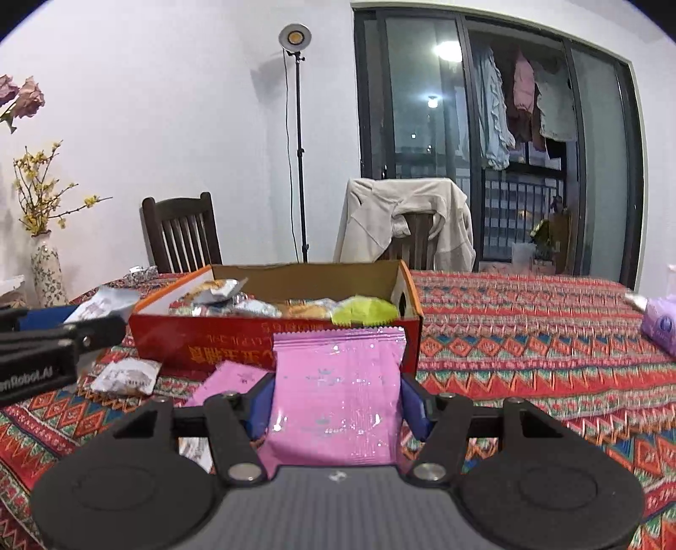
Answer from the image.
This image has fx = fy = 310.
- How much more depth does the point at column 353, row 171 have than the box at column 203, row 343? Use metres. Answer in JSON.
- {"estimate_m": 1.537}
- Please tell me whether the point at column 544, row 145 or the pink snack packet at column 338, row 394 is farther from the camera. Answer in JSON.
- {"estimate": "point at column 544, row 145"}
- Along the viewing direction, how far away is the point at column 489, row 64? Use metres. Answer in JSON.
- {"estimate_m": 1.811}
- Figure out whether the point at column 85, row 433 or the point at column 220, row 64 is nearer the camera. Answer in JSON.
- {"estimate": "point at column 85, row 433"}
